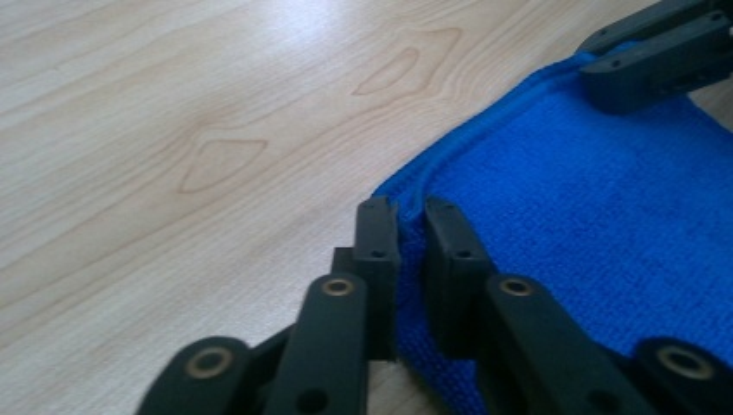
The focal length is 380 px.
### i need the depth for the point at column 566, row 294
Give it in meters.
Looks like 0.095m.

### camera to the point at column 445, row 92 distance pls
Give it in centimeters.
Depth: 14.5cm.

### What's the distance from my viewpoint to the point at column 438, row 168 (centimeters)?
It's roughly 11.3cm from the lens.

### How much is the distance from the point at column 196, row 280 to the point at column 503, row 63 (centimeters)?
Just about 14.2cm.

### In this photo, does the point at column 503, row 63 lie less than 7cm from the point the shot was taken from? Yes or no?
no

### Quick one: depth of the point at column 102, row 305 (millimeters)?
It's about 99mm away.

